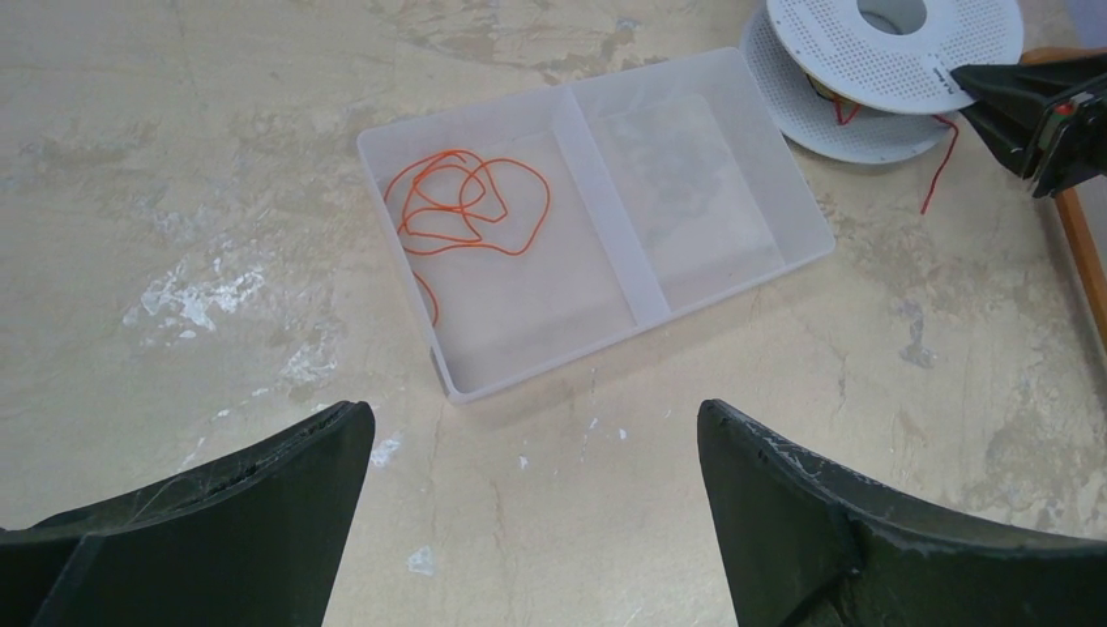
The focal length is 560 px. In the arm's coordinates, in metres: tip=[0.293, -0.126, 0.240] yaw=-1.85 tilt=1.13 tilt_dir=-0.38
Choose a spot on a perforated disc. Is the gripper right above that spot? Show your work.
Perforated disc: pixel (885, 68)
Spot straight below the gripper: (465, 456)
Gap right in the picture ~ 0.285 m
Gap up in the picture ~ 0.280 m
Picture right, in the arm's axes = (cos(yaw), sin(yaw)) = (cos(-1.85), sin(-1.85)) = (-0.276, -0.961)
Picture up, in the arm's axes = (-sin(yaw), cos(yaw)) = (0.961, -0.276)
Move = gap right * picture right + gap up * picture up = 0.285 * (-0.276, -0.961) + 0.280 * (0.961, -0.276) = (0.190, -0.351) m
Goal = tip + move = (0.293, -0.126) + (0.190, -0.351) = (0.483, -0.477) m
Length of the move = sqrt(0.190**2 + (-0.351)**2) = 0.399 m
Lined up (within 0.02 m)? 0.399 >= 0.02, so no
